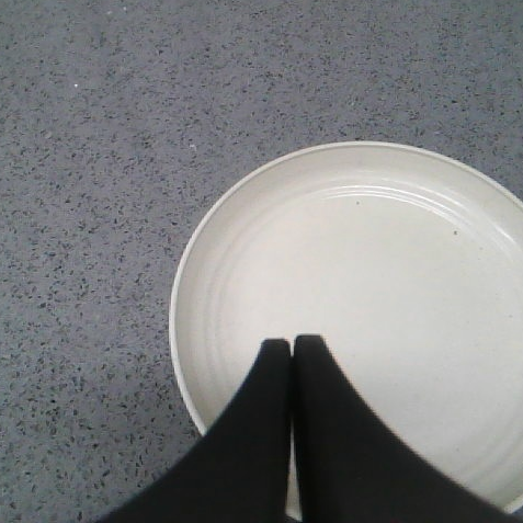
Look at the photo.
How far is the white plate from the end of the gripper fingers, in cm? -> 18.2
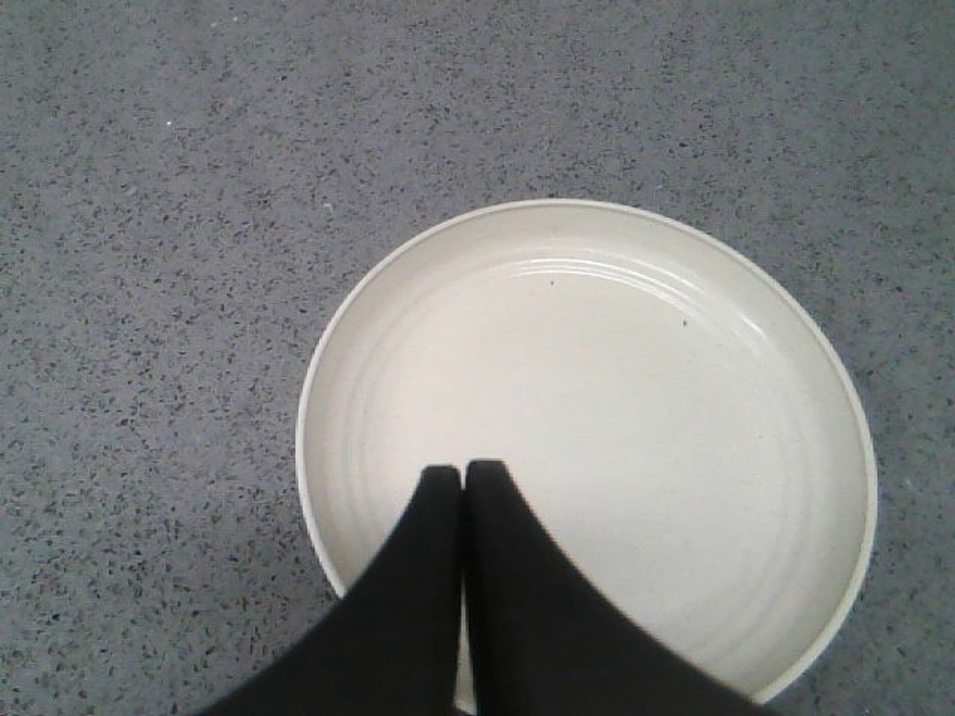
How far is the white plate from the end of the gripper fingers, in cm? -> 18.2
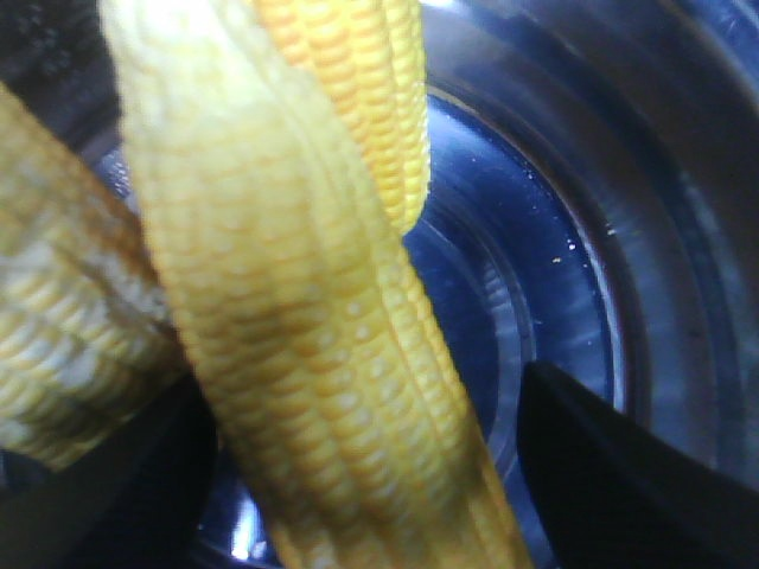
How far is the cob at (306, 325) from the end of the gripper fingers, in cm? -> 4.1
